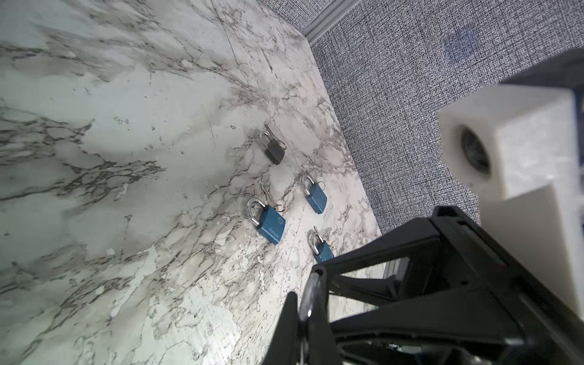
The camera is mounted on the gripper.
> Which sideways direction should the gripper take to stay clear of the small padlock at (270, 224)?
Right.
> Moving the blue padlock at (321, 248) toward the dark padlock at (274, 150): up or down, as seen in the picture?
Up.
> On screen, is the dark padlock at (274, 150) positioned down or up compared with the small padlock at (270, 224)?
Up.
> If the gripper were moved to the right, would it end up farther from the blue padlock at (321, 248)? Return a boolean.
False
